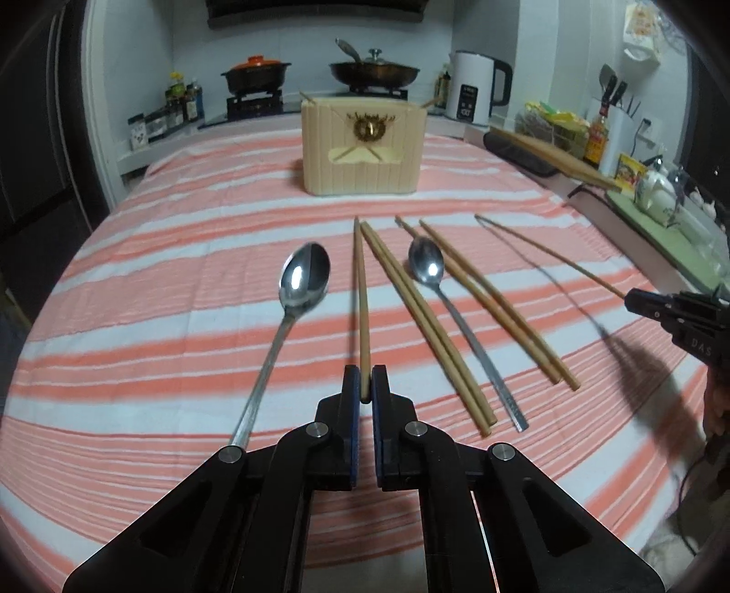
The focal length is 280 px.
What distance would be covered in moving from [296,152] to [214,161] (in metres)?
0.181

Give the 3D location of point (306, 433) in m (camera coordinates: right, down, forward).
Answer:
(-0.017, 0.040, 0.077)

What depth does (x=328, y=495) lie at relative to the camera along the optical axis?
0.115 m

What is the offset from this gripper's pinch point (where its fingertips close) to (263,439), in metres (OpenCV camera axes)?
(-0.053, 0.041, 0.004)

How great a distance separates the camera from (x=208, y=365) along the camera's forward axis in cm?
16.4

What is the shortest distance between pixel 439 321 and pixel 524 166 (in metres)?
0.499

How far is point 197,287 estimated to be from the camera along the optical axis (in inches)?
8.50

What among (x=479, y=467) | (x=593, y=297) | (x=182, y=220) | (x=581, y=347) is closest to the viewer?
(x=479, y=467)

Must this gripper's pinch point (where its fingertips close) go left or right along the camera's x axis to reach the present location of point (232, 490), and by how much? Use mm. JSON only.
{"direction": "left", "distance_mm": 32}

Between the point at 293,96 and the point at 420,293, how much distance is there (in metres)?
1.152

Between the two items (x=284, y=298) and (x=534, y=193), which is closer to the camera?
(x=284, y=298)

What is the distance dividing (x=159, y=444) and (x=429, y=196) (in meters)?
0.392

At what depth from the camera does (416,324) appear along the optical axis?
7.83 inches

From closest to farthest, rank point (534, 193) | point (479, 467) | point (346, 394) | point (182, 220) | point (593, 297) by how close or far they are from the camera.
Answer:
point (479, 467), point (346, 394), point (593, 297), point (182, 220), point (534, 193)

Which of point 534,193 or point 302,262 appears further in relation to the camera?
point 534,193

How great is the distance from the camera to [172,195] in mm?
362

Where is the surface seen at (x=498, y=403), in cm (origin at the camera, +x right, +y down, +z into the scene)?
(8.5, 6.4, 15.4)

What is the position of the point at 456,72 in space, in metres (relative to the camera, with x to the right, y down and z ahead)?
(0.268, -0.654, 0.571)

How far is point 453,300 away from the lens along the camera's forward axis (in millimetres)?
217

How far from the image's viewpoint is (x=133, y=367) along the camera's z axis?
15.3 centimetres

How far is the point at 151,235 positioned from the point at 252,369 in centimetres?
25.9

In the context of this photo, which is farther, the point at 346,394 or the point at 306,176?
the point at 306,176

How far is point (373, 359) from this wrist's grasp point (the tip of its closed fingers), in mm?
47

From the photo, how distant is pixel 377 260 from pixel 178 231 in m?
0.241

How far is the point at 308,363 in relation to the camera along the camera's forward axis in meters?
0.173

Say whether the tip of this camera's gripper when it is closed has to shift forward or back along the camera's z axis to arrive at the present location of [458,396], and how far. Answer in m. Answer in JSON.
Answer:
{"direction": "forward", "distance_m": 0.027}

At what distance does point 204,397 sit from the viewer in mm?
148
